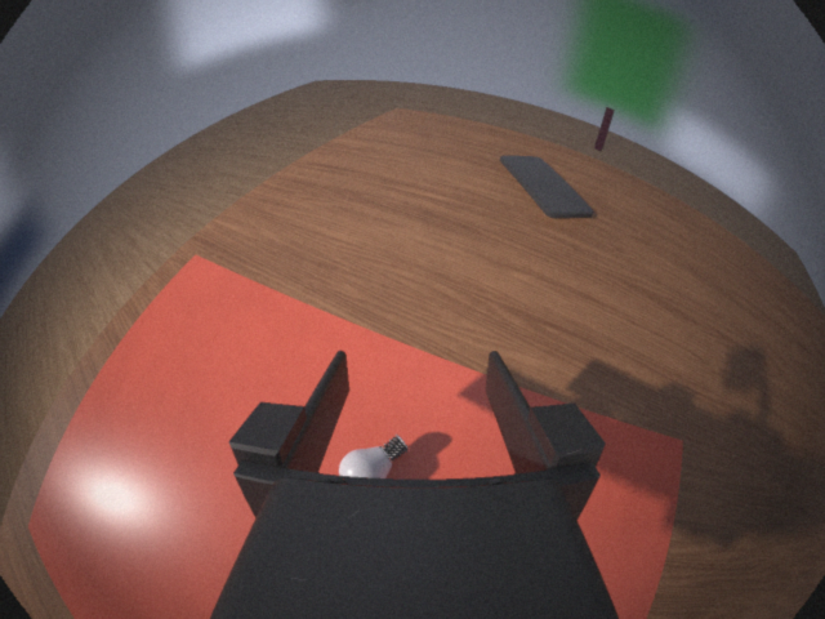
(1) Would the hand remain short of the surface at <552, 323> following a 3 centimeters forward move along its axis?
A. Yes B. No
Solution: A
(2) Where does the surface at <552, 323> sit laterally compared with the fingertips?
A. right: 10.0 centimeters B. left: 10.0 centimeters
Solution: A
(3) The bulb, the surface at <708, 279>: which is nearer to the fingertips?
A. the surface at <708, 279> B. the bulb
Solution: B
